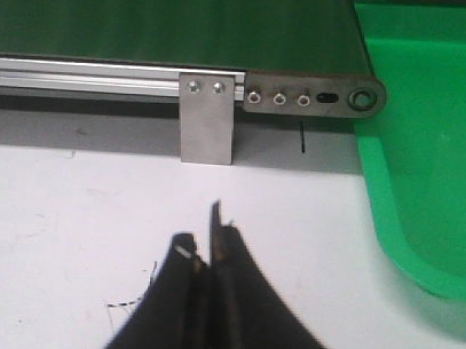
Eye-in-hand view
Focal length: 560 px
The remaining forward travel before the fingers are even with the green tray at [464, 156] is 250 mm.
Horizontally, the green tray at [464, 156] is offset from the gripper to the right.
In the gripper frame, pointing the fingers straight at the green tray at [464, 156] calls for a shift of 174 mm to the right and 85 mm down.
